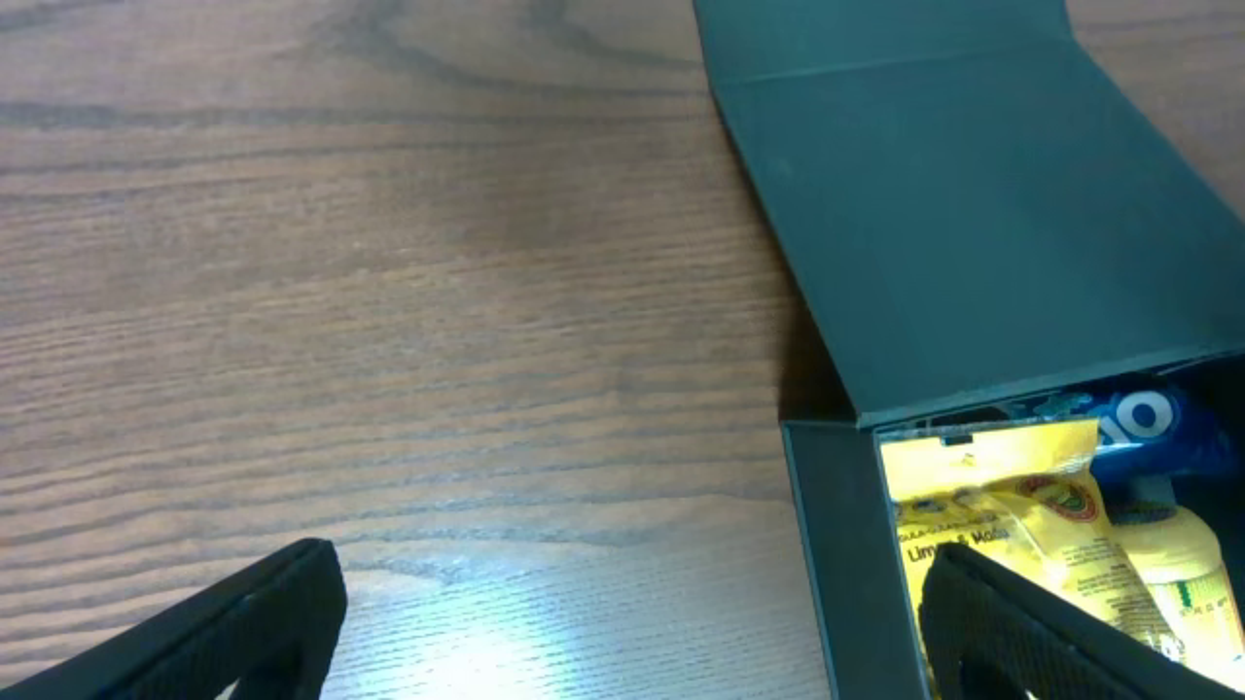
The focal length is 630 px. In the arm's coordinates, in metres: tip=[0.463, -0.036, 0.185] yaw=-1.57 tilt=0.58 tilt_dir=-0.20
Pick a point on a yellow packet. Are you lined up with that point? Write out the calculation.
Yellow packet: pixel (996, 494)
Where the gripper would land: (570, 471)
Gap right in the image ≈ 0.166 m
Gap up in the image ≈ -0.005 m
Image right, in the arm's axes = (cos(yaw), sin(yaw)) = (cos(-1.57), sin(-1.57)) = (0.001, -1.000)
Image up, in the arm's axes = (-sin(yaw), cos(yaw)) = (1.000, 0.001)
Move = gap right × image right + gap up × image up = 0.166 × (0.001, -1.000) + (-0.005) × (1.000, 0.001) = (-0.005, -0.166) m
Target = tip + move = (0.463, -0.036) + (-0.005, -0.166) = (0.458, -0.202) m
Distance to move = √((-0.005)² + (-0.166)²) = 0.166 m
Lined up (within 0.02 m)? 0.166 ≥ 0.02, so no
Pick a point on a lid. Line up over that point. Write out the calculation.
Lid: pixel (1014, 244)
Where the gripper would land: (570, 471)
Gap right in the image ≈ 0.175 m
Gap up in the image ≈ 0.096 m
Image right, in the arm's axes = (cos(yaw), sin(yaw)) = (cos(-1.57), sin(-1.57)) = (0.001, -1.000)
Image up, in the arm's axes = (-sin(yaw), cos(yaw)) = (1.000, 0.001)
Move = gap right × image right + gap up × image up = 0.175 × (0.001, -1.000) + 0.096 × (1.000, 0.001) = (0.096, -0.175) m
Target = tip + move = (0.463, -0.036) + (0.096, -0.175) = (0.559, -0.211) m
Distance to move = √(0.096² + (-0.175)²) = 0.200 m
Lined up already (within 0.02 m)? 0.200 ≥ 0.02, so no
